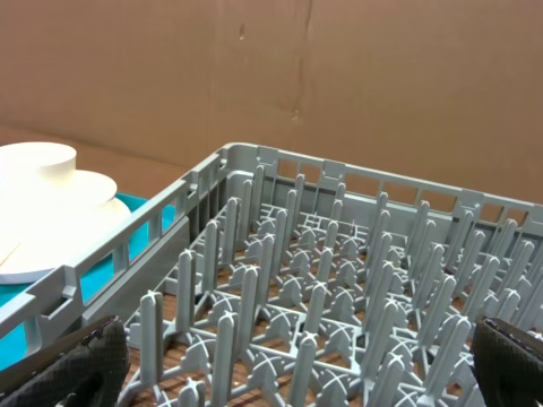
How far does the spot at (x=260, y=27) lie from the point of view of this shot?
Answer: 55.0 cm
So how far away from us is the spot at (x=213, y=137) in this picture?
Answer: 63.8 cm
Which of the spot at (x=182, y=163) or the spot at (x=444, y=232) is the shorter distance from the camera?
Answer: the spot at (x=444, y=232)
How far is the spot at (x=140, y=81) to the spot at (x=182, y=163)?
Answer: 15.3 cm
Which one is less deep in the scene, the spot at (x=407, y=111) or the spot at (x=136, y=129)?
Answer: the spot at (x=407, y=111)
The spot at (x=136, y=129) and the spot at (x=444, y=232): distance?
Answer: 54.4 cm
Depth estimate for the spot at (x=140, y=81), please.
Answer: 64.5 cm
